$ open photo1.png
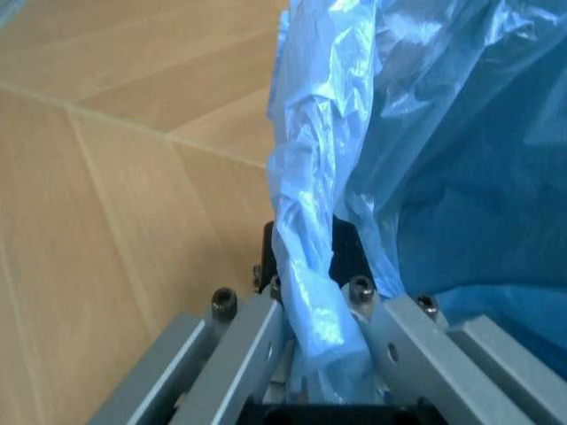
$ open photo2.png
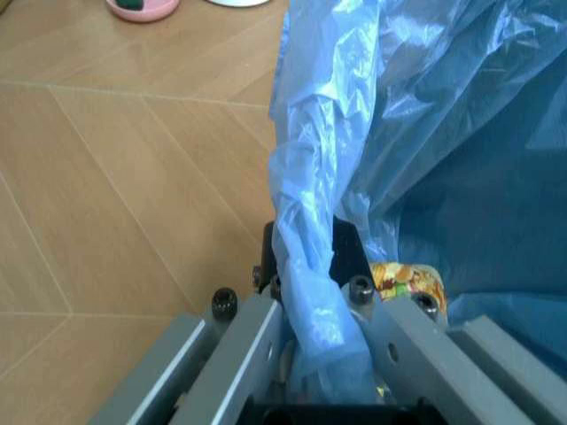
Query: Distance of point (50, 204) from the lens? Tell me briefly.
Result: The photo places point (50, 204) at a depth of 529 mm.
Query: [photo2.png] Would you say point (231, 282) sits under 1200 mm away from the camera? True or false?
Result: true
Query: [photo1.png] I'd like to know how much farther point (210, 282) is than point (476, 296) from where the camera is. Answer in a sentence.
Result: The offset in depth of point (210, 282) relative to point (476, 296) is 259 mm.
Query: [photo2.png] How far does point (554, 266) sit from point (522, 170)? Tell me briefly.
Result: distance from point (522, 170) to point (554, 266) is roughly 50 mm
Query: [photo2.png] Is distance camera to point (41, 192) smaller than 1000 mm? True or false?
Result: true
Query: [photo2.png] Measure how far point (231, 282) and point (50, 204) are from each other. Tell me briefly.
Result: The Euclidean distance from point (231, 282) to point (50, 204) measures 356 mm.
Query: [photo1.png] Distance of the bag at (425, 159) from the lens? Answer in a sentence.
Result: The z-distance from the camera to the bag at (425, 159) is 223 mm.
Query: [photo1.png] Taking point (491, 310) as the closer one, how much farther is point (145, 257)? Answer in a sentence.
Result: Measured from the camera, point (145, 257) sits behind point (491, 310) by 267 mm.
